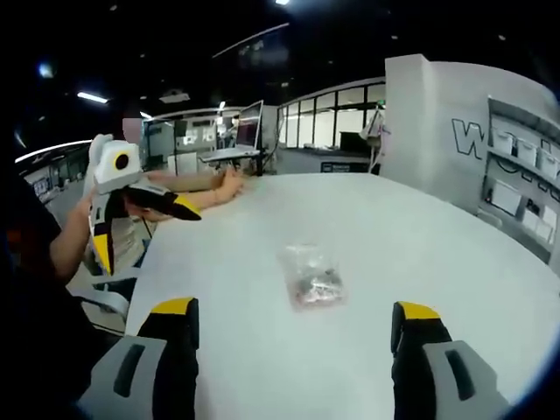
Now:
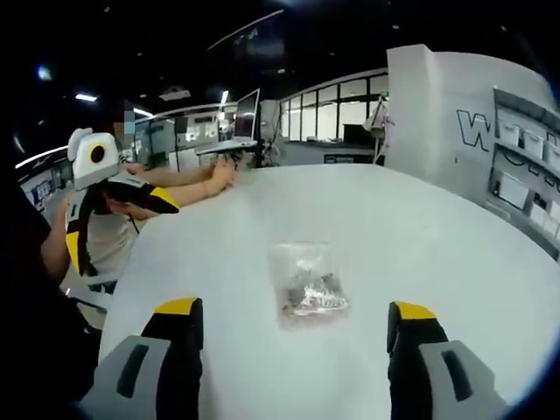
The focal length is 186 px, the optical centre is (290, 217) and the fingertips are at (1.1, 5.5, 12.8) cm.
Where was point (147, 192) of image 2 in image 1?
[170, 200]
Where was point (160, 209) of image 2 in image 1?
[182, 216]
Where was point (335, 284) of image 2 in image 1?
[336, 278]
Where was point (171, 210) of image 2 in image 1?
[194, 217]
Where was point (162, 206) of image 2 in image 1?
[184, 214]
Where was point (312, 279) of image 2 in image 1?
[316, 274]
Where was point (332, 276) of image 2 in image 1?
[333, 271]
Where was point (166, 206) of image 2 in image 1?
[189, 214]
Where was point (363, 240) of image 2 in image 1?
[358, 244]
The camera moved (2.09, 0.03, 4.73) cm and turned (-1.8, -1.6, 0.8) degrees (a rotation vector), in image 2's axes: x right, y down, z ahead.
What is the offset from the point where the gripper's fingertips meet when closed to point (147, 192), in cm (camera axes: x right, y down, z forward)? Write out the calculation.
Same point in image 1: (170, 200)
Lens distortion: too large to triangulate
Estimated depth ≈ 20.7 cm
Right of the camera ≈ -20.6 cm
Down from the camera ≈ -3.6 cm
From the fingertips = (right, down, depth) - fingertips = (-20.6, -3.6, 20.7) - (1.1, 5.5, 12.8) = (-21.7, -9.1, 7.9) cm
Would the fingertips close on that exact spot? no
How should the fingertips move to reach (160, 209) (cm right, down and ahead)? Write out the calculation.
Same point in image 1: (182, 216)
Lens distortion: too large to triangulate
Estimated depth ≈ 21.8 cm
Right of the camera ≈ -18.6 cm
Down from the camera ≈ -1.2 cm
From the fingertips = (right, down, depth) - fingertips = (-18.6, -1.2, 21.8) - (1.1, 5.5, 12.8) = (-19.7, -6.7, 9.0) cm
Would the fingertips close on that exact spot? no
